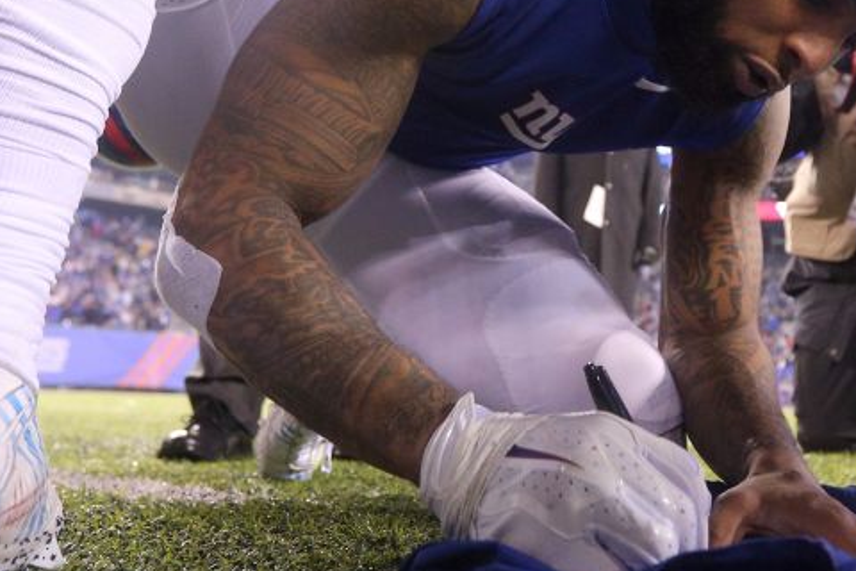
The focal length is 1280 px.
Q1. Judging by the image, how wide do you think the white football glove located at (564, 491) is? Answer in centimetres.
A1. Around 9.1 centimetres, I'd say.

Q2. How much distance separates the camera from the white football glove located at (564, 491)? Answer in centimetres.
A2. 73.8 centimetres, roughly.

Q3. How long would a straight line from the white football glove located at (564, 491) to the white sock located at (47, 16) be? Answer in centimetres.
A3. Somewhere around 43.9 centimetres.

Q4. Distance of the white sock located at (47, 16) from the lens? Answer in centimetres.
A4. About 81.4 centimetres.

